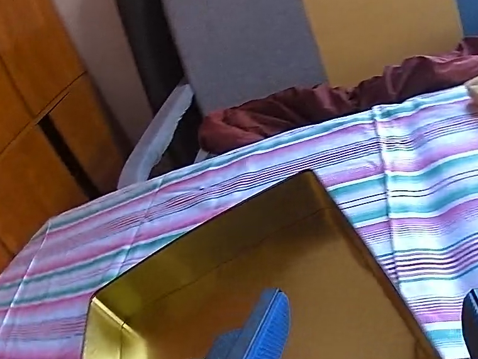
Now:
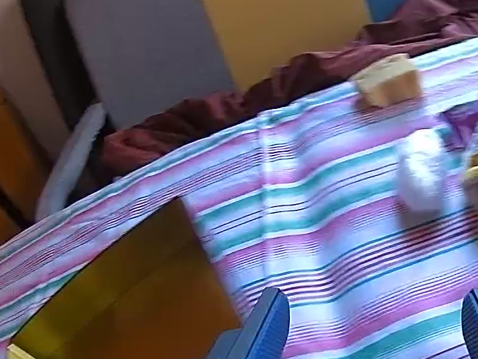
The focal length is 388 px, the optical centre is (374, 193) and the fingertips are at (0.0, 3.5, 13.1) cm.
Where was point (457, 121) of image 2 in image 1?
out of view
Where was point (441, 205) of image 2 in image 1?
out of view
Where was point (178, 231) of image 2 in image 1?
[298, 204]
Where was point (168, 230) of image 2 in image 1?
[289, 201]
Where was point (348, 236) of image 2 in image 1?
[470, 222]
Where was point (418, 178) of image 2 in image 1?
out of view
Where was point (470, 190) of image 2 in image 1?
out of view
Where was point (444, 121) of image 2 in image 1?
out of view
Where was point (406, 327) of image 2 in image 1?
out of view
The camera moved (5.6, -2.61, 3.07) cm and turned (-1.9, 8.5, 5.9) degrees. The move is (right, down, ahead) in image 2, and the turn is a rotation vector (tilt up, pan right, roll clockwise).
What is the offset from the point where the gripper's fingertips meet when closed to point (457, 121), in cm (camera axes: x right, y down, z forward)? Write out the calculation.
In image 1: out of view, so can't triangulate
Depth by eye: about 33.9 cm
Right of the camera: about 7.5 cm
Down from the camera: about -6.4 cm
From the fingertips = (right, down, depth) - fingertips = (7.5, -6.4, 33.9) - (0.0, 3.5, 13.1) = (7.5, -9.9, 20.8) cm
Between the fingers? no
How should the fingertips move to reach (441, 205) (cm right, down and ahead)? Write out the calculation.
In image 1: out of view, so can't triangulate
Depth by eye: about 29.1 cm
Right of the camera = (x - centre x) * depth / focal length = (441 - 374) * 29.1 / 388 = 5.0 cm
Down from the camera = (y - centre y) * depth / focal length = (205 - 193) * 29.1 / 388 = 0.9 cm
From the fingertips = (right, down, depth) - fingertips = (5.0, 0.9, 29.1) - (0.0, 3.5, 13.1) = (5.0, -2.6, 16.0) cm
Between the fingers? no
